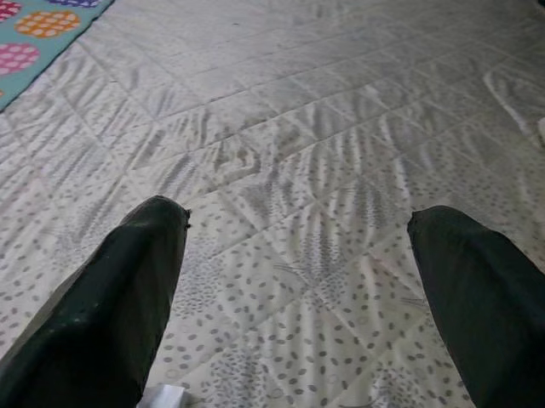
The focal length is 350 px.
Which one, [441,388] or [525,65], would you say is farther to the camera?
[525,65]

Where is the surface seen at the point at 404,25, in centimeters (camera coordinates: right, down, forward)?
(35.4, -47.5, 92.4)

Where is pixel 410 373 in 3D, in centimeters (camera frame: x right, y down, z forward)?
(14.1, 17.5, 35.4)

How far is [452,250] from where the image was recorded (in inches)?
3.12

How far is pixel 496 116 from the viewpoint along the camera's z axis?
2.241 ft

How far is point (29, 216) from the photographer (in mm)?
445

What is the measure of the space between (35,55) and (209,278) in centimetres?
62.9

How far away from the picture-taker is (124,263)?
0.211 feet

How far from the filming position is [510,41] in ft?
3.02

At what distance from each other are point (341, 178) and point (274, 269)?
0.627 ft

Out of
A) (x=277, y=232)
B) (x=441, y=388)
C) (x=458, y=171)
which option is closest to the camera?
(x=441, y=388)

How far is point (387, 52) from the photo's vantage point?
816 mm

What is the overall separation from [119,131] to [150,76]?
6.73 inches

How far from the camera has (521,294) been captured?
0.199 ft

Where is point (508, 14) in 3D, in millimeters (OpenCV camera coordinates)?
(714, -571, 1043)

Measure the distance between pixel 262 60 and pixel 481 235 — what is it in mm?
739

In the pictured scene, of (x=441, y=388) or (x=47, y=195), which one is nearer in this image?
(x=441, y=388)

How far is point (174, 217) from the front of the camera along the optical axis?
86mm

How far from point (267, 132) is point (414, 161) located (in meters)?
0.25

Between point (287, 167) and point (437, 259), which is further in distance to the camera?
point (287, 167)

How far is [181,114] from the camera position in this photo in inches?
23.69

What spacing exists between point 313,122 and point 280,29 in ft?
1.22

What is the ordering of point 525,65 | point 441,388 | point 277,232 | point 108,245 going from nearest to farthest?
point 108,245, point 441,388, point 277,232, point 525,65
